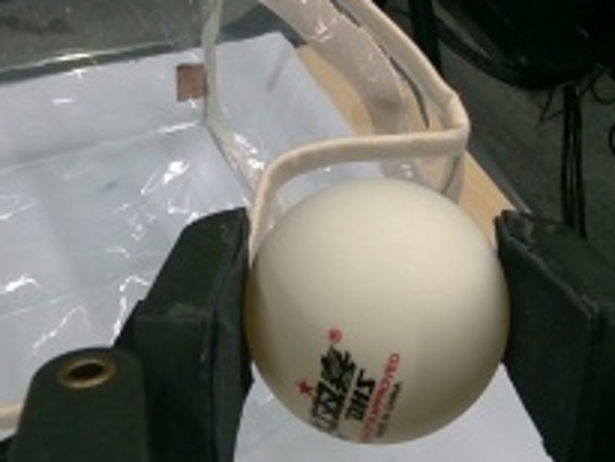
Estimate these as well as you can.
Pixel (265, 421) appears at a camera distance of 34.2 cm.
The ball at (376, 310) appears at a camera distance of 7.0 cm.
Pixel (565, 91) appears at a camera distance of 161.3 cm.
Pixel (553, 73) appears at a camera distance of 156.2 cm.
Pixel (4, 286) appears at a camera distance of 35.3 cm.
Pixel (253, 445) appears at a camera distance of 33.4 cm.
